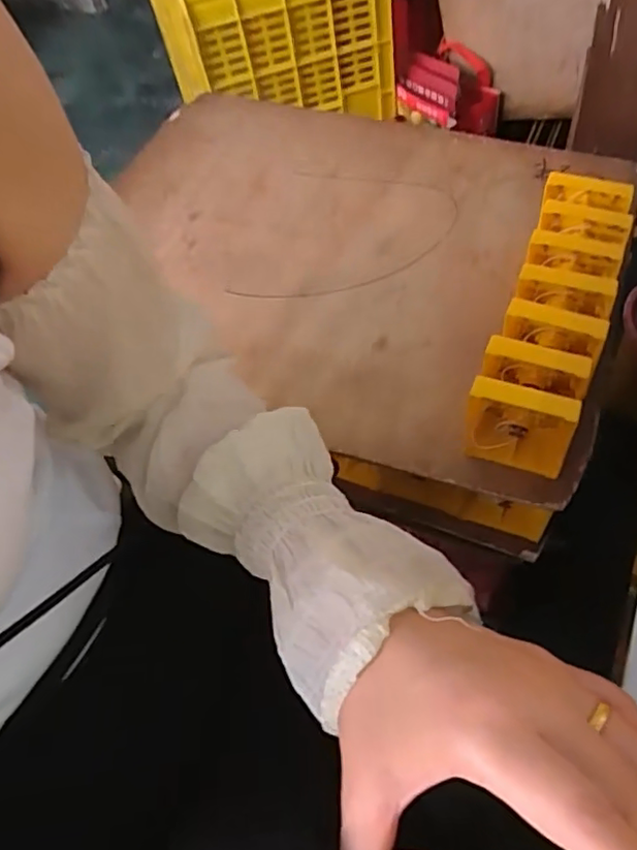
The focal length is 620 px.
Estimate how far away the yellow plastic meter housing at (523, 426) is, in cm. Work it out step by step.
Opposite edges: (466, 412), (572, 441)
Real span: about 8.7 cm
Span in pixels = sqrt((572 - 466)^2 + (441 - 412)^2) = 110 px
Depth = focal length * real span / span in pixels = 620 * 8.7 / 110 = 49.0 cm
